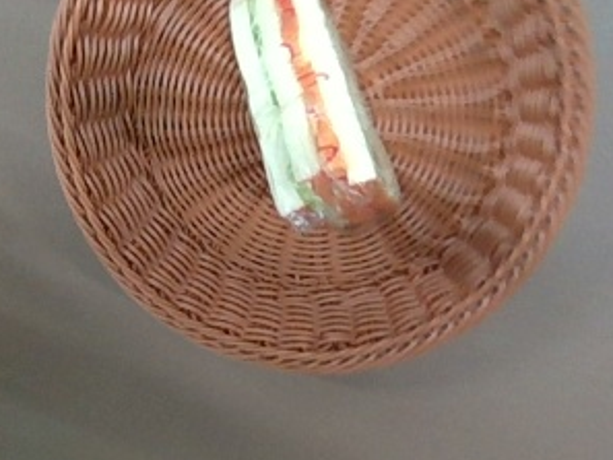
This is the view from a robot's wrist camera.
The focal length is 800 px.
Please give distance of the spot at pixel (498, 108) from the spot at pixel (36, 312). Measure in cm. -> 32.8 cm.
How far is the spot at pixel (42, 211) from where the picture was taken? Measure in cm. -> 52.0 cm.
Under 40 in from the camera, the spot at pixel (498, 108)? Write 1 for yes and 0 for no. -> 1
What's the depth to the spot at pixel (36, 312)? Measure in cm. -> 54.0 cm.
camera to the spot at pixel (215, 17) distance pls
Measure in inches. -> 18.3 in.
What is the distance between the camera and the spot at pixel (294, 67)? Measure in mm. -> 398 mm.
